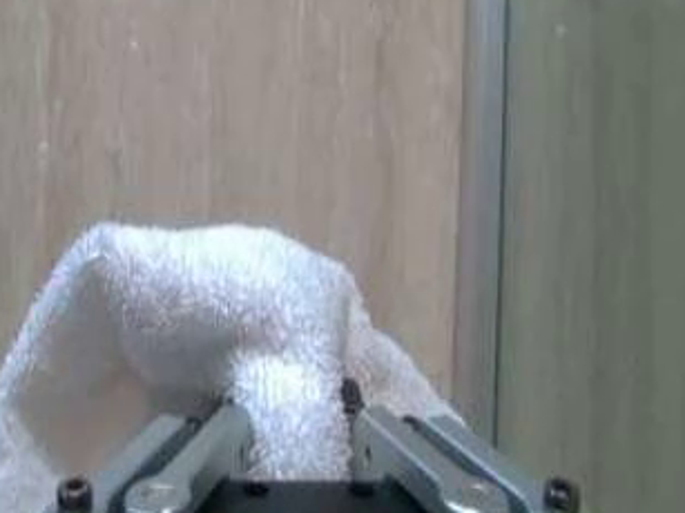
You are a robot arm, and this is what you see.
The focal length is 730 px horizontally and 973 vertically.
### Which would the camera see as farther away: the spot at pixel 302,315 or the spot at pixel 375,7?
The spot at pixel 375,7 is deeper.

### Which would the camera see as farther away: the spot at pixel 384,94 or the spot at pixel 360,436?
The spot at pixel 384,94 is deeper.

### Which would the camera see as farther away: the spot at pixel 407,273 or the spot at pixel 130,482?
The spot at pixel 407,273 is deeper.

### i need the depth for the spot at pixel 157,496
Use metres.
The depth is 0.135 m.

